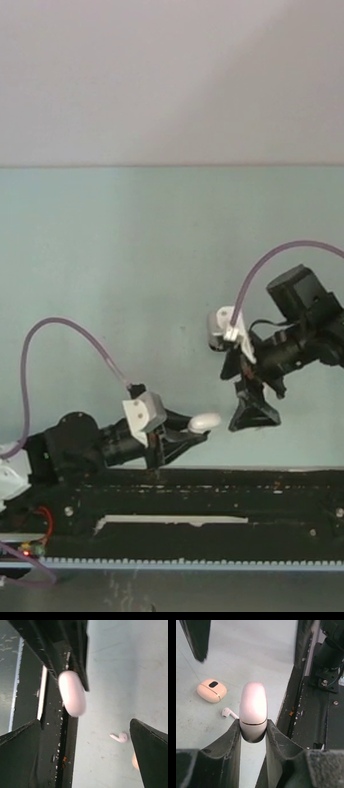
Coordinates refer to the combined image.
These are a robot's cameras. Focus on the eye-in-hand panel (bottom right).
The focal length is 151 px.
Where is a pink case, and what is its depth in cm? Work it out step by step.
Location: (211, 689)
Endpoints: (200, 682), (222, 698)
Size in pixels = √((222 − 200)² + (698 − 682)²) = 27 px
Actual size ≈ 5.3 cm
Depth = focal length × actual size / size in pixels = 151 × 5.3 / 27 = 29.6 cm
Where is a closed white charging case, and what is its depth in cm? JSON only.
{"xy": [252, 708], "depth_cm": 11.3}
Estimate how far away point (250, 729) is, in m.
0.113
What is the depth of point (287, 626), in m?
0.523
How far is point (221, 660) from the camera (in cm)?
37.3
